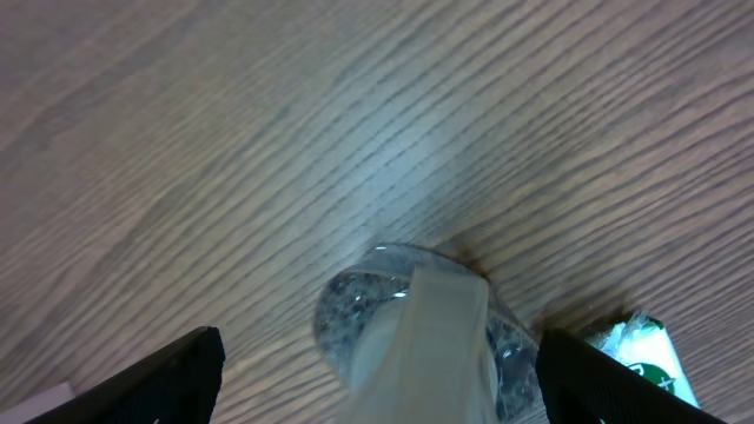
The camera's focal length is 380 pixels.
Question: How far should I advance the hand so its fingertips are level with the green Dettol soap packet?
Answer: ~72 mm

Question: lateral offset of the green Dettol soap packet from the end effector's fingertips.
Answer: right 129 mm

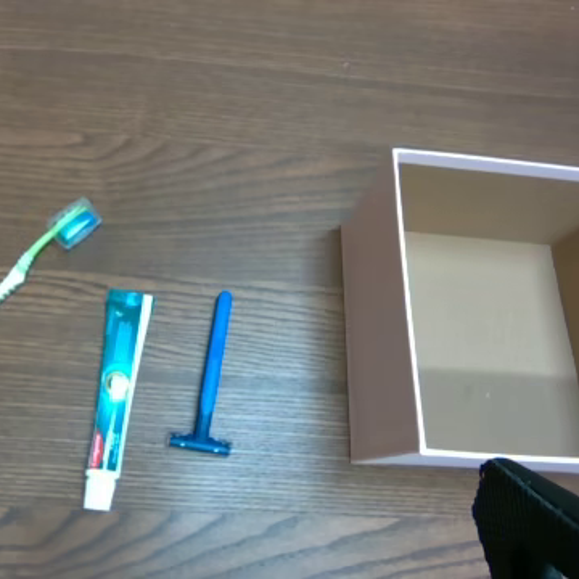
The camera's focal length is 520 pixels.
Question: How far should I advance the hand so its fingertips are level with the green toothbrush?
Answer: ~298 mm

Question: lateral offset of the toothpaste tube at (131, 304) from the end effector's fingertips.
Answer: left 66 mm

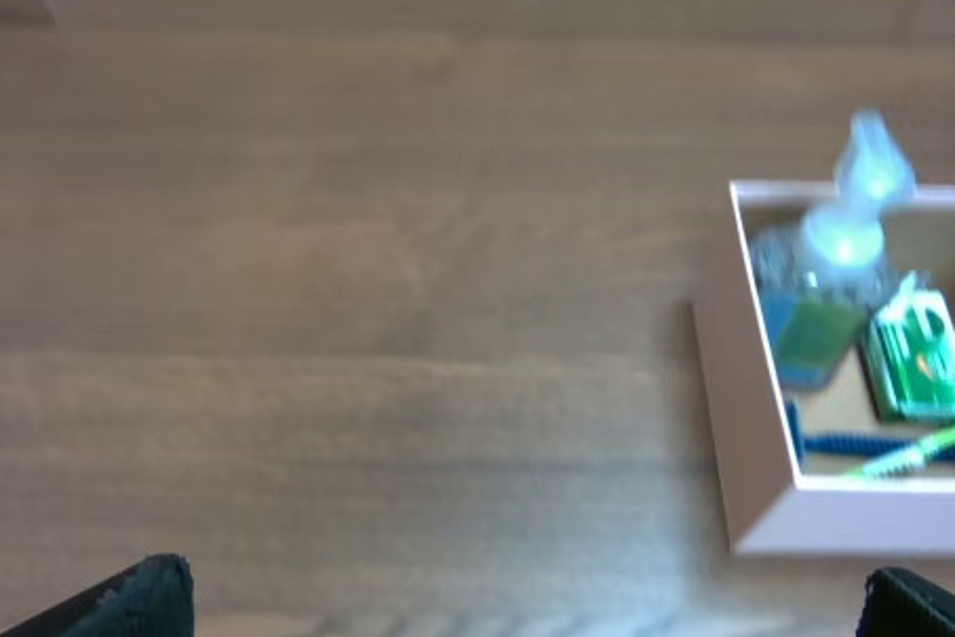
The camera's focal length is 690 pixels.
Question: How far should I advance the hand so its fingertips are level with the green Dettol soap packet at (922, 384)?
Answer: ~293 mm

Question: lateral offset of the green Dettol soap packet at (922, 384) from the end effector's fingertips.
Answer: right 239 mm

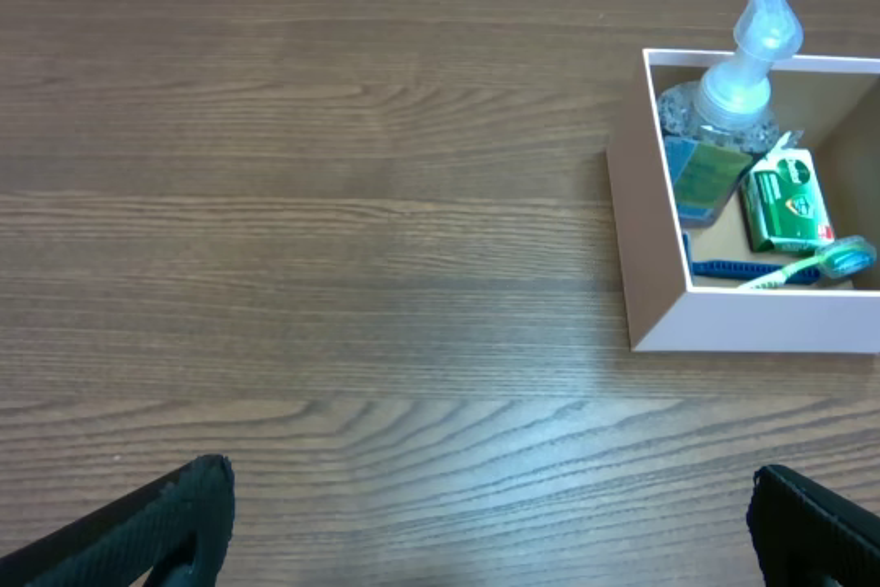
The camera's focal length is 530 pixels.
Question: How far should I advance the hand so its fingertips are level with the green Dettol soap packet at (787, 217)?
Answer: ~315 mm

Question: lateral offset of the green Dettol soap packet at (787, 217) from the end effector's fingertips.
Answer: right 223 mm

